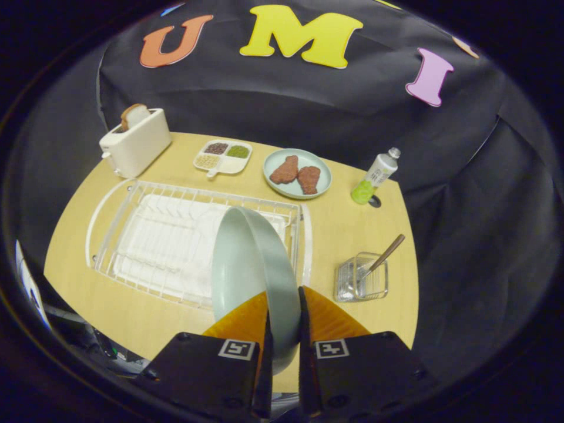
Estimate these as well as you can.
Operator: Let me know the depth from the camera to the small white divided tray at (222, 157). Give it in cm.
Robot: 55.6 cm.
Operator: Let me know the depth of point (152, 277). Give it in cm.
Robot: 30.6 cm.
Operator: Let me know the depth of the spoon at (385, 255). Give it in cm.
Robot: 30.1 cm.
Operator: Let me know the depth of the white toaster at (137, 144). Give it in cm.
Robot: 36.8 cm.
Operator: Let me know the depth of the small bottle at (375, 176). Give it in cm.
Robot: 44.7 cm.
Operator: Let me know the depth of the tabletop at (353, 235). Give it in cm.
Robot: 47.6 cm.
